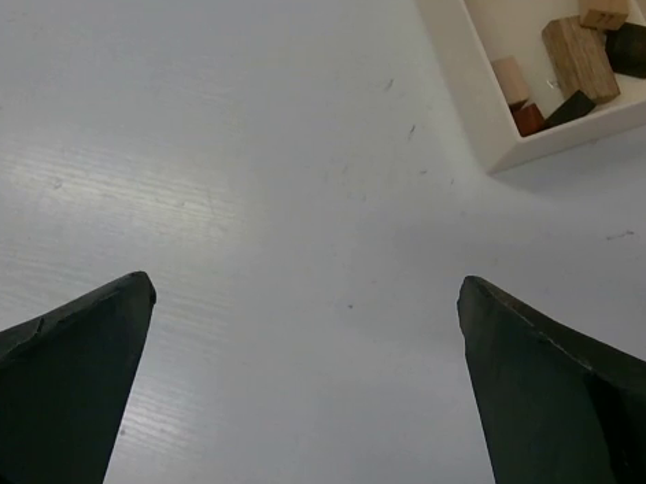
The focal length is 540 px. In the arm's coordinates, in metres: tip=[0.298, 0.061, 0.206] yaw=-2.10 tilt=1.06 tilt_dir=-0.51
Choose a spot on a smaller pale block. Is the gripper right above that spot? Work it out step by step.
Smaller pale block: pixel (517, 92)
Spot straight below the gripper: (328, 306)
Gap right in the picture ≈ 0.118 m
Gap up in the picture ≈ 0.131 m
Picture right, in the arm's axes = (cos(yaw), sin(yaw)) = (cos(-2.10), sin(-2.10)) = (-0.505, -0.863)
Picture up, in the arm's axes = (-sin(yaw), cos(yaw)) = (0.863, -0.505)
Move = gap right × picture right + gap up × picture up = 0.118 × (-0.505, -0.863) + 0.131 × (0.863, -0.505) = (0.053, -0.168) m
Goal = tip + move = (0.298, 0.061) + (0.053, -0.168) = (0.351, -0.107) m
Length of the move = √(0.053² + (-0.168)²) = 0.176 m
Lined up (within 0.02 m)? 0.176 ≥ 0.02, so no
